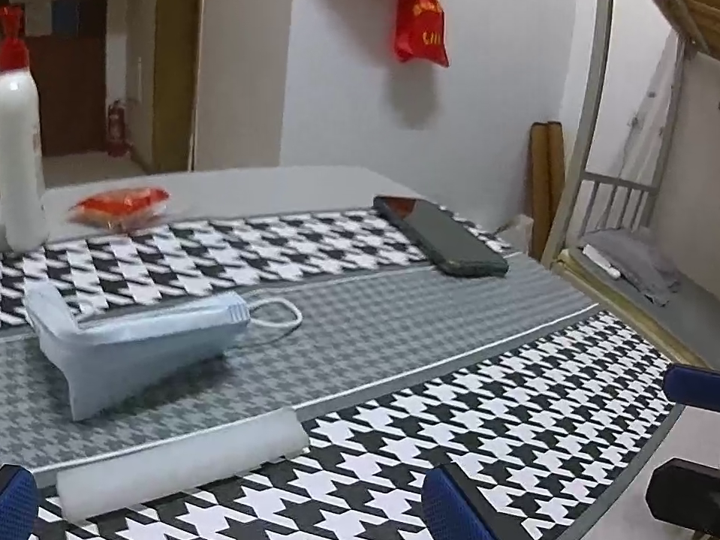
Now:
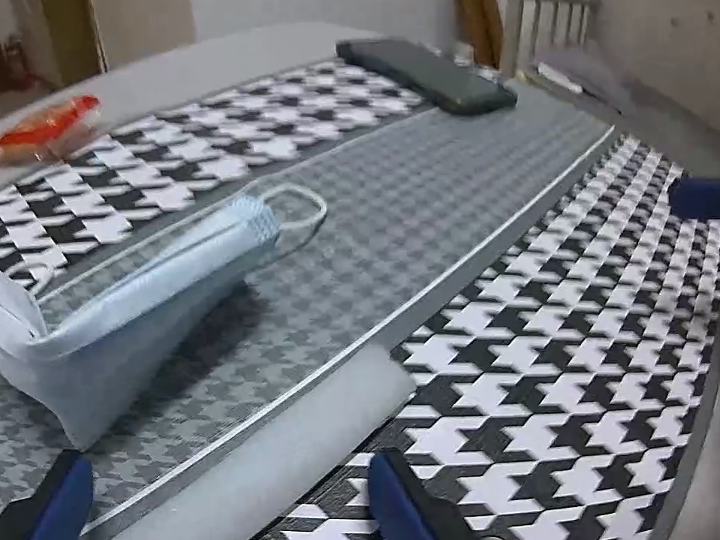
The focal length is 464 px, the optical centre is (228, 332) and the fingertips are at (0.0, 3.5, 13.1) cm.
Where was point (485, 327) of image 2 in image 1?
[385, 425]
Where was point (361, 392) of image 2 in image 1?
[269, 436]
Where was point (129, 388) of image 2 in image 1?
[123, 391]
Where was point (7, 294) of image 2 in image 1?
[63, 308]
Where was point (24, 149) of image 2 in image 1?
[101, 215]
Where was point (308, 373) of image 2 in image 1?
[240, 418]
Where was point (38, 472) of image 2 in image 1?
[41, 425]
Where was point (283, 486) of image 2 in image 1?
[192, 475]
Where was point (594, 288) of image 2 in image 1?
[499, 420]
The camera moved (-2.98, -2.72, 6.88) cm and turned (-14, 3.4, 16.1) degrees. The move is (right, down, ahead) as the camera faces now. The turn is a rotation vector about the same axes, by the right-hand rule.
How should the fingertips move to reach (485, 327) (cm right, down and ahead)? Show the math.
In image 1: (385, 425)
Lens distortion: too large to triangulate
Depth by eye ≈ 15.5 cm
Right of the camera ≈ 9.6 cm
Down from the camera ≈ -0.2 cm
From the fingertips = (right, down, depth) - fingertips = (9.6, -0.2, 15.5) - (0.0, 3.5, 13.1) = (9.6, -3.7, 2.4) cm
Would closing now pinch that exact spot? no
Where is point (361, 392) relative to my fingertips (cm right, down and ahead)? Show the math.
In image 1: (269, 436)
Lens distortion: small
With the camera's turn undone = (269, 436) rotated by (14, -3.4, -16.1) degrees = (252, 311)
Parallax in x = 252 - 361 = -109 px
Pixels from centre = 252 - 228 = 24 px
Depth = (focal length * move right - pixels from centre * move ahead) / parallax = (464 * (-2.98) - 24 * 6.88) / (-109) = (-1382.72 - 165.12) / (-109) = -1547.84 / (-109) = 14.2 cm
Right of the camera ≈ 4.2 cm
Down from the camera ≈ 1.9 cm
From the fingertips = (right, down, depth) - fingertips = (4.2, 1.9, 14.2) - (0.0, 3.5, 13.1) = (4.2, -1.6, 1.1) cm
Would closing now pinch that exact spot? maybe
